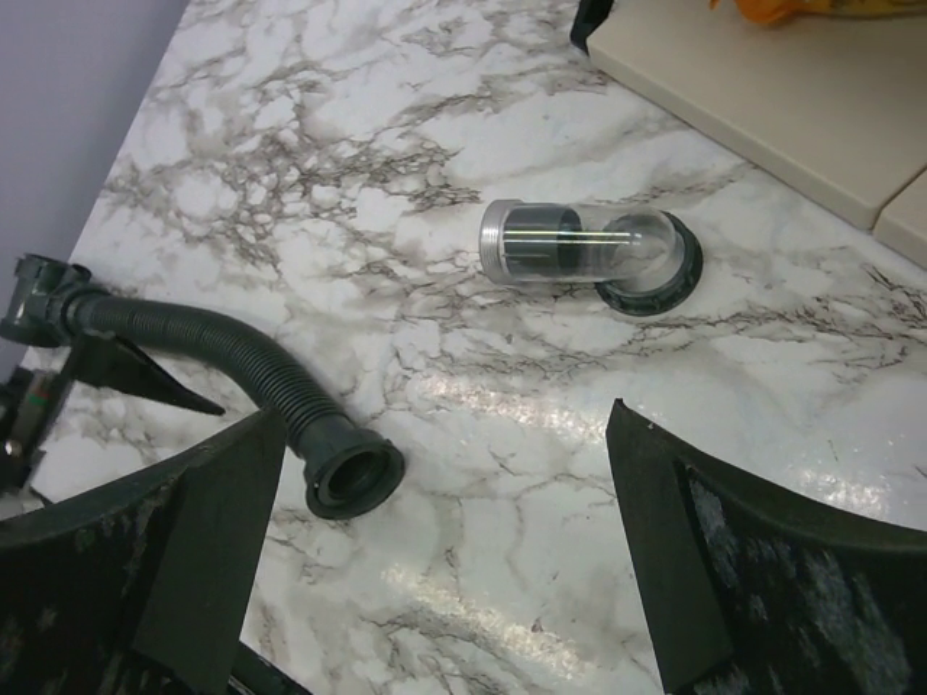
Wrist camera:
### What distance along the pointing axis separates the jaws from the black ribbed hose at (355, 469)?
Roughly 4.3 in.

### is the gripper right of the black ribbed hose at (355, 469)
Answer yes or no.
Yes

